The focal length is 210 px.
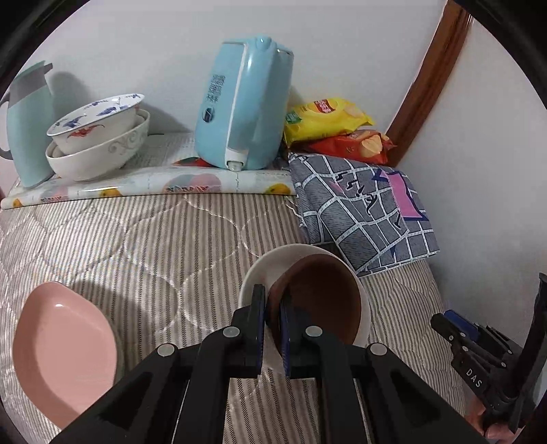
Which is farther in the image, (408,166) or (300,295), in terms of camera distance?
(408,166)

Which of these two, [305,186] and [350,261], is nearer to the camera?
[350,261]

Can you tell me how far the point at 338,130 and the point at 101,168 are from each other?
1.275ft

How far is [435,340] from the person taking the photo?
0.768ft

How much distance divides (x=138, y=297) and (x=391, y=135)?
2.147 feet

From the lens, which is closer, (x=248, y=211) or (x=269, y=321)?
(x=269, y=321)

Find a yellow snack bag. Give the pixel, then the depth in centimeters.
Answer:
(325, 118), 32.7 centimeters

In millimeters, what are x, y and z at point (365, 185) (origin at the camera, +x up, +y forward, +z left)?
(82, 298, -149)

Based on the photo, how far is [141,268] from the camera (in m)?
0.201

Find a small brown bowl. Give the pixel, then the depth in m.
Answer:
(321,301), 0.125 m

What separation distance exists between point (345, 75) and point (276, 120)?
0.802 ft

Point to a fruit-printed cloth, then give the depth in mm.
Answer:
(147,181), 240 mm

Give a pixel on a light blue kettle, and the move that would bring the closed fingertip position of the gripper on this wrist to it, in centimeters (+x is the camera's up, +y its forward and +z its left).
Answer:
(244, 102), offset (17.3, 5.3, 2.6)

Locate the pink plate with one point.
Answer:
[63,352]

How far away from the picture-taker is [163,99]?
0.997 feet

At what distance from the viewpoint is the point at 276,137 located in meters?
0.301

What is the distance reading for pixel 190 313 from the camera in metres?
0.191

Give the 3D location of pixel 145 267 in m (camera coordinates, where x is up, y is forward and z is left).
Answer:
(-0.034, 0.203, 0.139)

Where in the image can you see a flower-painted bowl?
(97, 120)

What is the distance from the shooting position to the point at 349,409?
0.129 feet

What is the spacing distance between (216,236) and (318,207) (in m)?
0.130

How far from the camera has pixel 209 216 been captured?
26.3cm

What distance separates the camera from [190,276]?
0.213 metres
